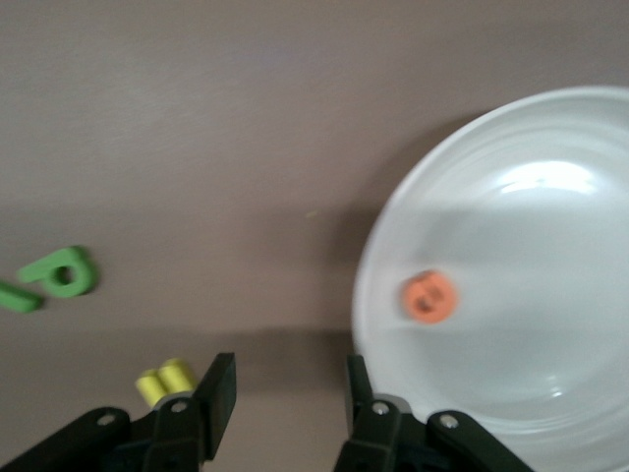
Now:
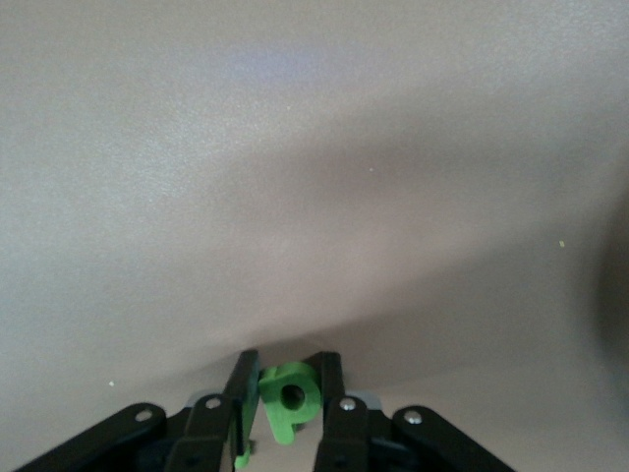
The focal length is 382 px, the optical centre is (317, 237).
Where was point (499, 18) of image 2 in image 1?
[304, 39]
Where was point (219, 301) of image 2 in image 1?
[48, 174]
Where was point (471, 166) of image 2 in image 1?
[261, 136]
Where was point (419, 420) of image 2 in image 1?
on the gripper
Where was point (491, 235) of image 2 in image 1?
[263, 191]
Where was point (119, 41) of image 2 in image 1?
out of view
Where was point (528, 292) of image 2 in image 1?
[279, 242]
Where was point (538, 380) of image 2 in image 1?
[272, 312]
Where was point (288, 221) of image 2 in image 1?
[119, 130]
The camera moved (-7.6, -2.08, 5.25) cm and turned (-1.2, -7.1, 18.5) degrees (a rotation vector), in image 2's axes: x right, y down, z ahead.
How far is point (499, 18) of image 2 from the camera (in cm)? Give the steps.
Match in image 1: (304, 39)
Lens distortion: small
Without the rotation = (304, 39) rotated by (1.2, 7.1, -18.5) degrees = (287, 37)
Disparity in x = 287 − 499 = -212 px
Pixels from centre = 287 − 317 = -30 px
Depth = (focal length × move right − pixels from centre × move ahead) ÷ disparity = (382 × (-7.6) − (-30) × 5.25) ÷ (-212) = (-2903.2 − (-157.5)) ÷ (-212) = -2745.7 ÷ (-212) = 13.0 cm
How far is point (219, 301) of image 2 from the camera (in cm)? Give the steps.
Match in image 1: (48, 174)
Lens distortion: small
Without the rotation = (48, 174) rotated by (1.2, 7.1, -18.5) degrees = (106, 246)
Disparity in x = 106 − 219 = -113 px
Pixels from centre = 106 − 317 = -211 px
Depth = (focal length × move right − pixels from centre × move ahead) ÷ disparity = (382 × (-7.6) − (-211) × 5.25) ÷ (-113) = (-2903.2 − (-1107.75)) ÷ (-113) = -1795.45 ÷ (-113) = 15.9 cm
